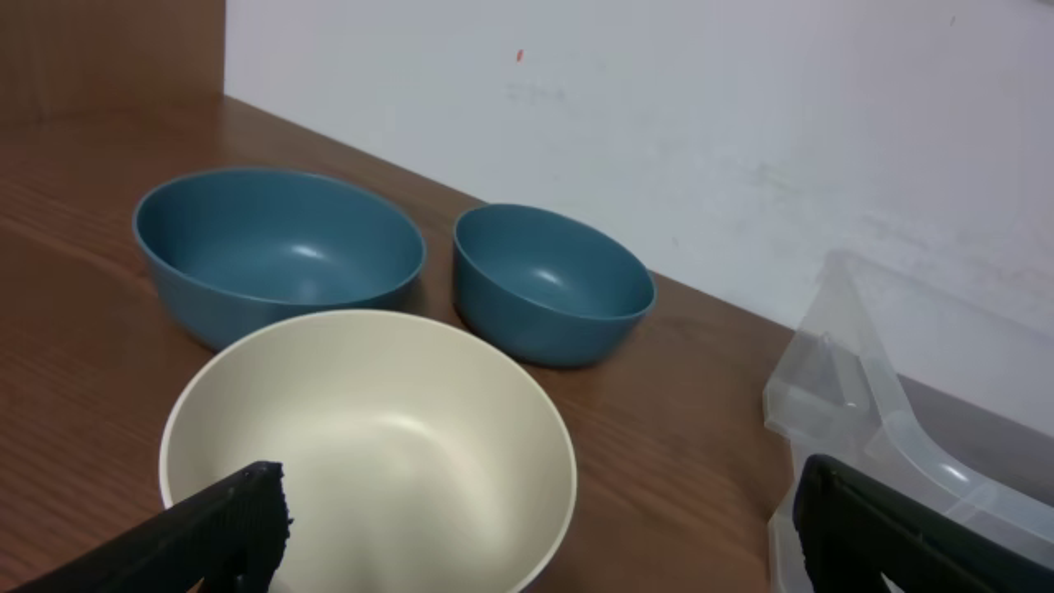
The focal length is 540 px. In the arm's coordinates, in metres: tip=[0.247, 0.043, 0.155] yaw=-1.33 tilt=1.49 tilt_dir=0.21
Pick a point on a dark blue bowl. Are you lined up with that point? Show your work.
Dark blue bowl: at (275, 246)
Where the gripper would land if lowered straight down: below the picture
Gap right in the picture ≈ -0.152 m
Gap up in the picture ≈ 0.307 m
Picture right, in the arm's axes = (cos(yaw), sin(yaw)) = (cos(-1.33), sin(-1.33)) = (0.238, -0.971)
Picture up, in the arm's axes = (-sin(yaw), cos(yaw)) = (0.971, 0.238)
Move = gap right * picture right + gap up * picture up = -0.152 * (0.238, -0.971) + 0.307 * (0.971, 0.238) = (0.262, 0.221) m
Target = tip + move = (0.247, 0.043) + (0.262, 0.221) = (0.509, 0.264) m
Length of the move = sqrt(0.262^2 + 0.221^2) = 0.343 m
Lined up (within 0.02 m)? 0.343 >= 0.02, so no
